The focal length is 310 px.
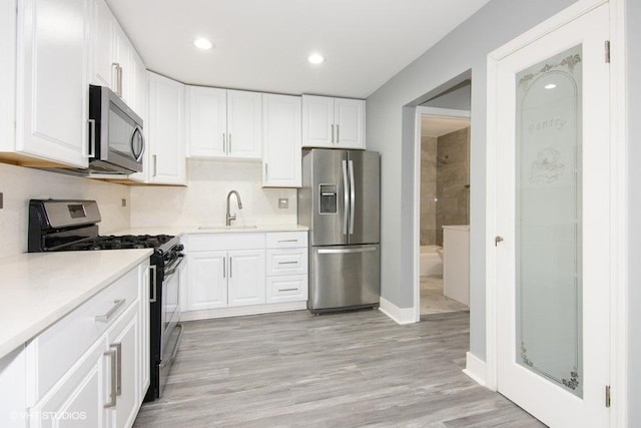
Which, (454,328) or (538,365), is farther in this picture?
(454,328)

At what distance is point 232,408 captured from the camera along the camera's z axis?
71.1 inches

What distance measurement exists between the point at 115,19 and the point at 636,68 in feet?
9.49

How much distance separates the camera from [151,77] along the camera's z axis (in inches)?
118

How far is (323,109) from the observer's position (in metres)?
3.67

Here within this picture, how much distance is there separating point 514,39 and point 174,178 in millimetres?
3034

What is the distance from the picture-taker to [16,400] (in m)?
0.71

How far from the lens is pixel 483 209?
2.08 metres

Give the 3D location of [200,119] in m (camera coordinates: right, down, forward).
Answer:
(-1.28, -1.01, 3.36)

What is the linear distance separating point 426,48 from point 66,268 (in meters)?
2.81

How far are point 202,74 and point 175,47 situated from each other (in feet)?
1.72

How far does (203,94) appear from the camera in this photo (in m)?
3.36

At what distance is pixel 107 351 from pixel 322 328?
2.10 metres

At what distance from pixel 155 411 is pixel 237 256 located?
64.1 inches

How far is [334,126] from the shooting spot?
12.1ft

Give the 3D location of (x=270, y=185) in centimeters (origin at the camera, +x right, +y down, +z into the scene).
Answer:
(-57, -32, 362)

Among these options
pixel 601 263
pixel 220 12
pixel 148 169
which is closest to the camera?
pixel 601 263

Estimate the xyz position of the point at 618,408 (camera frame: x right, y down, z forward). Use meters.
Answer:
(1.26, 0.82, 1.33)

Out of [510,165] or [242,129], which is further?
[242,129]

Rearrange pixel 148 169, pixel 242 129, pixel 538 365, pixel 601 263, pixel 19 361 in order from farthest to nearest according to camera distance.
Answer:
pixel 242 129, pixel 148 169, pixel 538 365, pixel 601 263, pixel 19 361

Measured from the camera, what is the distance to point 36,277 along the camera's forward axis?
3.78ft

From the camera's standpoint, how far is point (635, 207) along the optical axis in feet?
4.22

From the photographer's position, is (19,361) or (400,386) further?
(400,386)
